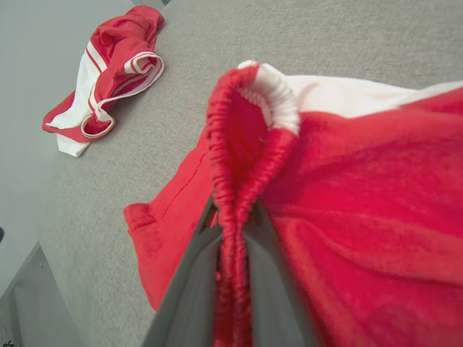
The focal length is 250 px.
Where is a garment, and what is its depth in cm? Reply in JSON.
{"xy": [122, 67], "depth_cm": 25.8}
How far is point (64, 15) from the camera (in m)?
0.69
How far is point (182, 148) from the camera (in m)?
0.20
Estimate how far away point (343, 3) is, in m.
0.18
